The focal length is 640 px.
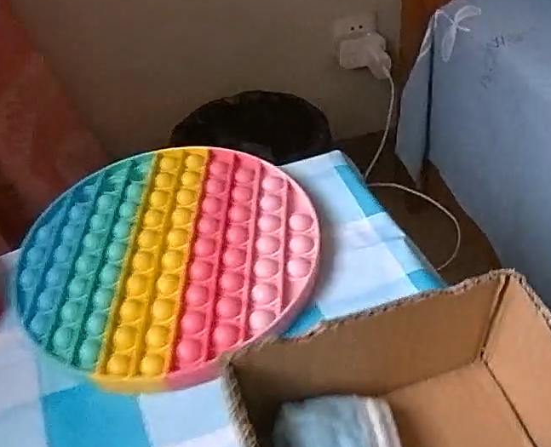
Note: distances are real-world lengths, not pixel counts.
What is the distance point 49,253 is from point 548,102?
612 mm

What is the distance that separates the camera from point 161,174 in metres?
0.442

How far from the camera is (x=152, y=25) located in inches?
40.74

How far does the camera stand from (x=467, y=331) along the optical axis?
0.287m

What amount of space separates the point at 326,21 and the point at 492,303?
948 millimetres

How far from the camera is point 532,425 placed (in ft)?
0.881

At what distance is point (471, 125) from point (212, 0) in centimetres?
48.1

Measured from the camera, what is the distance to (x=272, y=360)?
0.832ft

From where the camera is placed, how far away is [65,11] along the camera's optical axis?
38.00 inches

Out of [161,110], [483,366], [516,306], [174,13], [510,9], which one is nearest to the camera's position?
[516,306]

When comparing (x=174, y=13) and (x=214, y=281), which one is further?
(x=174, y=13)

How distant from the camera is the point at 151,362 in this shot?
33.0 cm

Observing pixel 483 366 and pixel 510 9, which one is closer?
pixel 483 366

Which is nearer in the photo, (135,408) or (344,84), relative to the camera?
(135,408)

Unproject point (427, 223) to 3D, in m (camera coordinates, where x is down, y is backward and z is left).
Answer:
(-0.002, -1.139, -0.275)

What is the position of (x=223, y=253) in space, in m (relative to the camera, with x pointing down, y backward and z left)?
(0.018, -0.383, 0.031)

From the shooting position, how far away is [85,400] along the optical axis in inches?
12.86

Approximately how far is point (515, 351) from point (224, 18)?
3.019 ft

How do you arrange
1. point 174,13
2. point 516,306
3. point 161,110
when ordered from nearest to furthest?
1. point 516,306
2. point 174,13
3. point 161,110

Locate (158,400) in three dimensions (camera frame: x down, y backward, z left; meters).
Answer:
(0.091, -0.323, 0.063)

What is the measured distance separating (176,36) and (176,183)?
2.303 ft

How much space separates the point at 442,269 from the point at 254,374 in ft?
2.927

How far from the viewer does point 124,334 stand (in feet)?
1.128
